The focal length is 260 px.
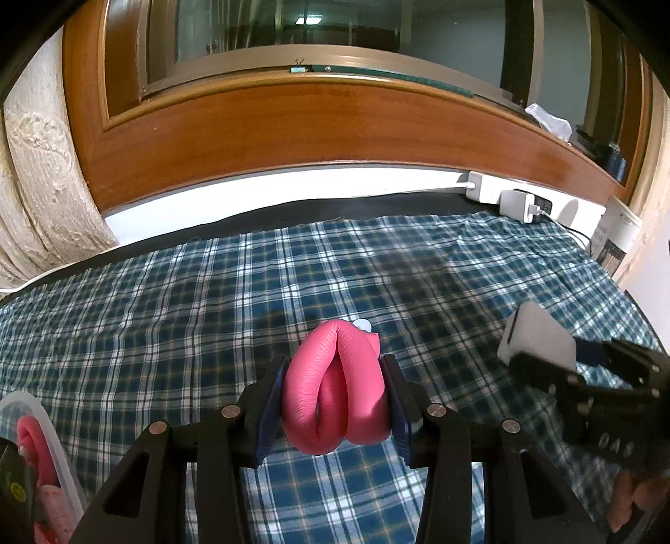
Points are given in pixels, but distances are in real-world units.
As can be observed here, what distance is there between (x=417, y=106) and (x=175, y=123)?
10.74 inches

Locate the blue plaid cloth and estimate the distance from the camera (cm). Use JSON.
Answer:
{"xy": [209, 301], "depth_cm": 19.1}

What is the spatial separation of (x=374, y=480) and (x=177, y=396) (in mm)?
128

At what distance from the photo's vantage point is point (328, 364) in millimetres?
103

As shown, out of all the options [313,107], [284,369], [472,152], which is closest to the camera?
[284,369]

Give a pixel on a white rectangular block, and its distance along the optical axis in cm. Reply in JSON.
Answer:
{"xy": [534, 334], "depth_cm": 12.7}

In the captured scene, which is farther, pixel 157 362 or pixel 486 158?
pixel 486 158

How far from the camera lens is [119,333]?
16.0 centimetres

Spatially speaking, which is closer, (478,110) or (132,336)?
(132,336)

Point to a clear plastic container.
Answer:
(50,444)

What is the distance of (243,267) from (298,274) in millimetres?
53

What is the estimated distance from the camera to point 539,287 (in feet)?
0.722

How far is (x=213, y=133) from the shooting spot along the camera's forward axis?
0.689ft

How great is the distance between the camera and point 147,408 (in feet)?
0.402

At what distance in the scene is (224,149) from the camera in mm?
227

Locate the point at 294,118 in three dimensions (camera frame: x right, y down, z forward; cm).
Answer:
(-4.5, -18.6, 22.4)

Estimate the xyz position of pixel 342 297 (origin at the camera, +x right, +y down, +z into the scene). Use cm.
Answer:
(0.4, 0.3, 20.0)

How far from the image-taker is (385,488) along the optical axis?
0.105 metres

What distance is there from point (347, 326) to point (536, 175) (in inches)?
19.98

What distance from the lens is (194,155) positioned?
0.220 m
